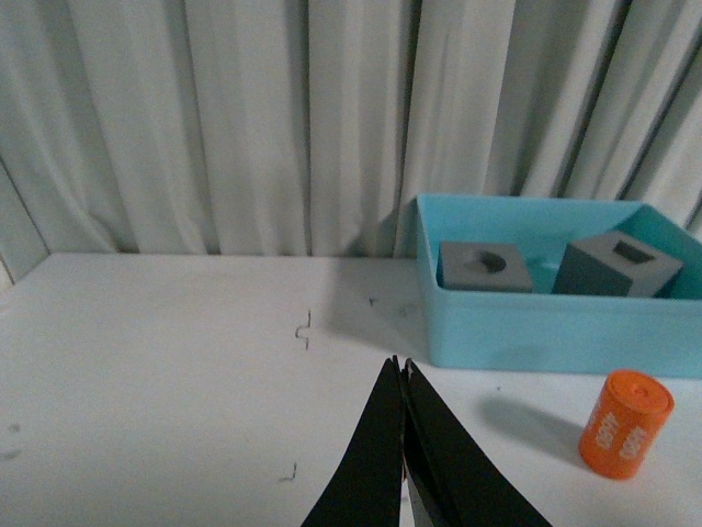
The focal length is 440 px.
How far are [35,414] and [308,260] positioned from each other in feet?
1.199

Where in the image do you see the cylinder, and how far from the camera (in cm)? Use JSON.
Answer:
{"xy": [625, 424], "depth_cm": 32.4}

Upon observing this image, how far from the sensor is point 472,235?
620 mm

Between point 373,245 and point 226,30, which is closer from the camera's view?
point 226,30

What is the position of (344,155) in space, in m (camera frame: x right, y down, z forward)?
(-0.007, -0.144, 0.552)

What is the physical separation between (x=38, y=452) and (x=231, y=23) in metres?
0.456

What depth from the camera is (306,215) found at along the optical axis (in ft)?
2.030

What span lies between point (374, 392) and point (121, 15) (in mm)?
540

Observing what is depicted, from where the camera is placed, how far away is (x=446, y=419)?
7.8 centimetres

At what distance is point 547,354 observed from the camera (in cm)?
44.0

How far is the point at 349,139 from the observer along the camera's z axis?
0.541 m

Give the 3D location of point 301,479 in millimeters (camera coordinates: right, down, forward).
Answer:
(-41, 171, 356)

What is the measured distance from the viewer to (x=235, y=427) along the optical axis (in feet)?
1.310

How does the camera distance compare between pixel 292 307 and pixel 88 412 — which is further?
pixel 292 307

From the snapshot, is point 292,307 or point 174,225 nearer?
point 292,307

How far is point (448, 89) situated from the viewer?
20.06 inches

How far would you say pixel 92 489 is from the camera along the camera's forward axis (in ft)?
1.143

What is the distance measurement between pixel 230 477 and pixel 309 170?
1.219 ft
